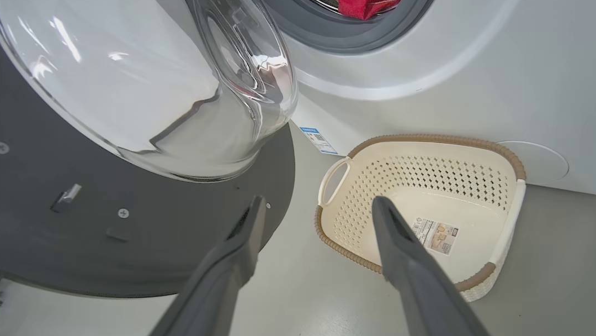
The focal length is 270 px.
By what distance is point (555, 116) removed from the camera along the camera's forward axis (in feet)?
0.922

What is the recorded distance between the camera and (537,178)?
0.378 metres

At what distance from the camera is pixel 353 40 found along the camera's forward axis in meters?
0.389

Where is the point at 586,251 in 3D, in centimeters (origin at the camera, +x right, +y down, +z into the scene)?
(38.8, 11.2, 33.6)

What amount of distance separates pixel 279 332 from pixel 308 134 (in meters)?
0.456

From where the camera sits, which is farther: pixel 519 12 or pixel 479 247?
pixel 479 247

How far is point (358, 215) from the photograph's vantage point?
0.546 m

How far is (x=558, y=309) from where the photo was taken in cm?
32.3

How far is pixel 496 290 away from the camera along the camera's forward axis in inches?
14.72

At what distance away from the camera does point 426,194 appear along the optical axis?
51.6 centimetres

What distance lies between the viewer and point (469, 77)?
0.304 metres

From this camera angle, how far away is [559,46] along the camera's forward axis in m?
0.222

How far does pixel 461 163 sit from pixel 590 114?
173 mm

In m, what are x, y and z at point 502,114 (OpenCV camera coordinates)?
(0.255, -0.067, 0.321)

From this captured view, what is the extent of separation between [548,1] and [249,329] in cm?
67.0

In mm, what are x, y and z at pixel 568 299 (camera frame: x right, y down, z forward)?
(346, 169, 322)

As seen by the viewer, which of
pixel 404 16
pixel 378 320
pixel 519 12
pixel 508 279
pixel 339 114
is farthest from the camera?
pixel 339 114

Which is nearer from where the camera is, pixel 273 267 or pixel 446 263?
pixel 446 263

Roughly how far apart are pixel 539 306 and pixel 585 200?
0.170m

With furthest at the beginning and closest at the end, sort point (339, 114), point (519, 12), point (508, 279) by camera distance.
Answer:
point (339, 114) → point (508, 279) → point (519, 12)

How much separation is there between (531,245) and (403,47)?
1.122 ft

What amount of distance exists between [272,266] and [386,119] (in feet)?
1.348

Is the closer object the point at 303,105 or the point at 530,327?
the point at 530,327
